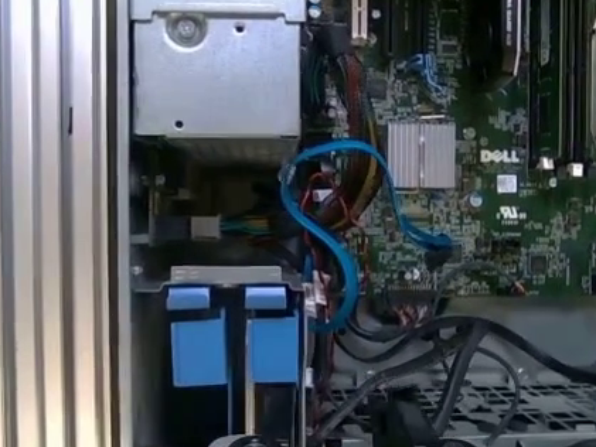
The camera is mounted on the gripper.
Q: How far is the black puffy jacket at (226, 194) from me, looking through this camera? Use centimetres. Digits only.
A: Not in this picture.
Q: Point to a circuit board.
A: (523, 218)
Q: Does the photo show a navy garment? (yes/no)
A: No.
